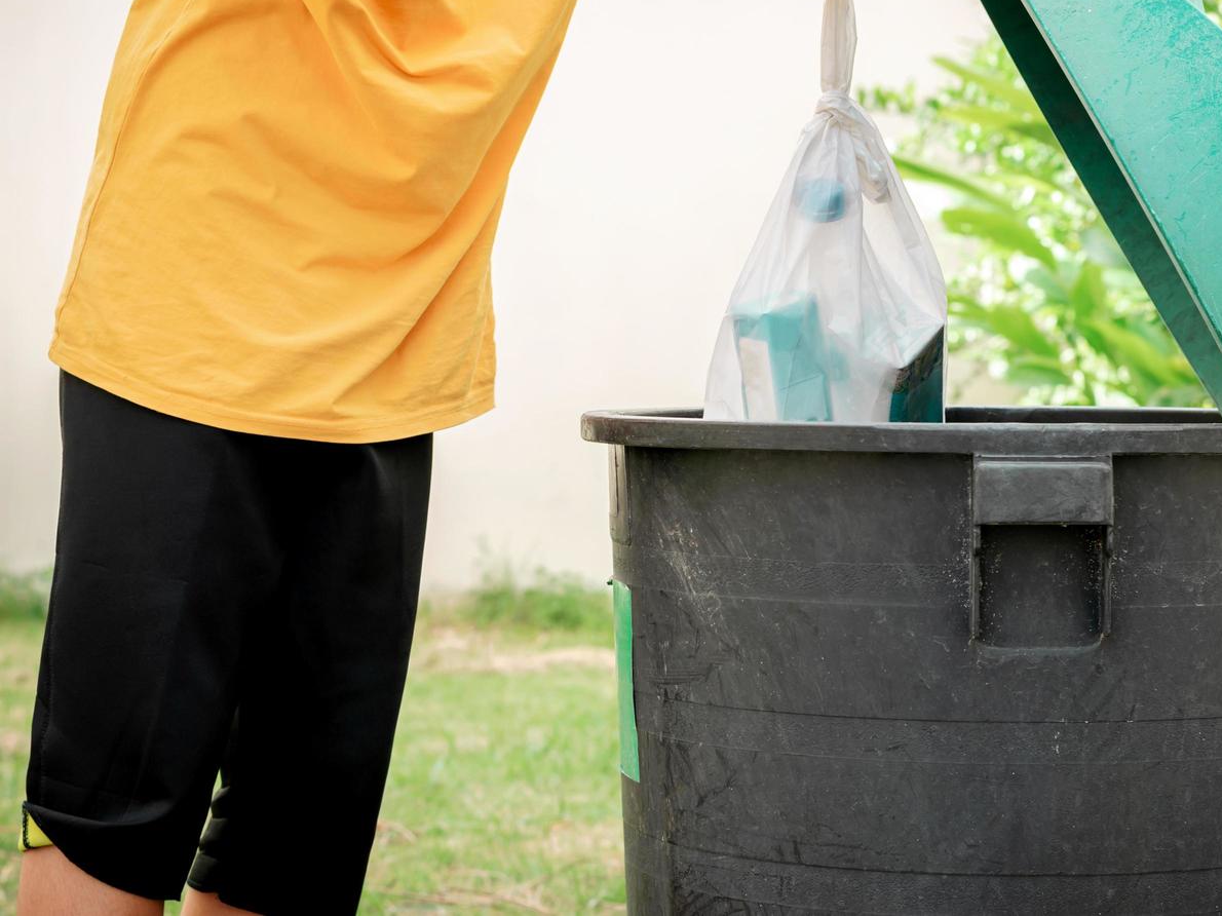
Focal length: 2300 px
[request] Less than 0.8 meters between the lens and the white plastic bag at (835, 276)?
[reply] no
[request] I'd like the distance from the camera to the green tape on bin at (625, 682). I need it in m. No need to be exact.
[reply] about 1.61 meters
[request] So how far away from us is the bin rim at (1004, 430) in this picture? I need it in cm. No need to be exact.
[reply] about 142 centimeters
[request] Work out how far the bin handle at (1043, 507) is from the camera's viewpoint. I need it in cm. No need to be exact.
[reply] about 141 centimeters
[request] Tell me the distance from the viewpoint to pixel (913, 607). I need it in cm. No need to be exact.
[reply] about 145 centimeters
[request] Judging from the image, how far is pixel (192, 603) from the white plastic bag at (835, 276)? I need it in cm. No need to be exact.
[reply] about 49 centimeters
